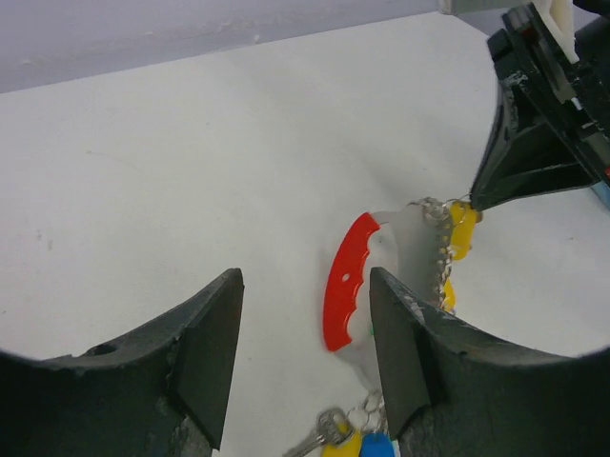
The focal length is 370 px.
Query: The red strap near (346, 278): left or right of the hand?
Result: right
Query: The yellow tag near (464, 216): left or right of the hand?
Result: right
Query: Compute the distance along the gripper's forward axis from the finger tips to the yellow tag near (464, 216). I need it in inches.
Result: 4.2 in
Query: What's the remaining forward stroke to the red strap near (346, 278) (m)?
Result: 0.090 m
